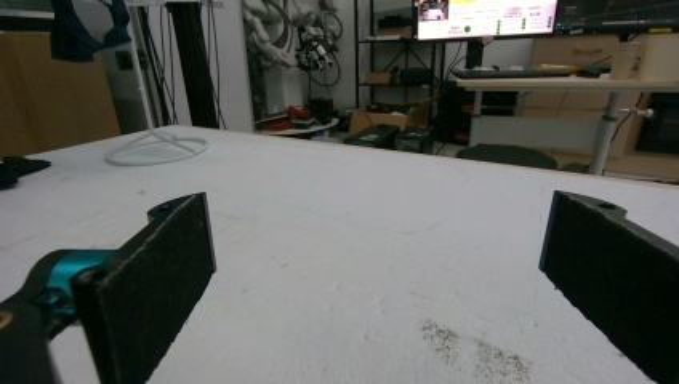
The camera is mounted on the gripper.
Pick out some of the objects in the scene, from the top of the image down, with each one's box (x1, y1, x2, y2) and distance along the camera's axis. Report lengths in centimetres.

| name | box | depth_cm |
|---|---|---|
| white wire stand | [104, 0, 208, 166] | 54.6 |
| dark blue cloth | [51, 0, 131, 62] | 39.1 |
| black metal shelf | [354, 0, 445, 107] | 292.4 |
| cardboard box | [376, 26, 412, 38] | 291.7 |
| cardboard box | [0, 32, 120, 155] | 129.3 |
| black keyboard | [452, 69, 572, 80] | 141.2 |
| cardboard box | [365, 72, 394, 85] | 305.6 |
| white desk | [456, 77, 679, 174] | 154.3 |
| cardboard box | [349, 96, 439, 134] | 266.2 |
| white desk | [0, 128, 679, 384] | 23.5 |
| black stool | [456, 144, 559, 170] | 117.0 |

